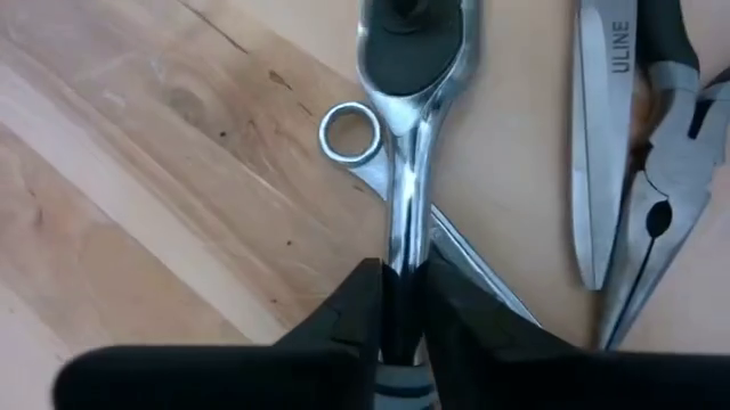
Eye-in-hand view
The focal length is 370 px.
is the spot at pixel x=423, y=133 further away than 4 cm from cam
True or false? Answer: True.
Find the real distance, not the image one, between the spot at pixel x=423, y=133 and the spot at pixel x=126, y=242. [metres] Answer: 0.089 m.
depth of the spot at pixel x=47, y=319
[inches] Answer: 4.0 in.
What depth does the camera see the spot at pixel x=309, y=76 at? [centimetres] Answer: 10.1 cm.
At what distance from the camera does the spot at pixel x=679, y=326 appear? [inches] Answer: 3.6 in.
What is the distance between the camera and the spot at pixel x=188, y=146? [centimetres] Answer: 10.4 cm.
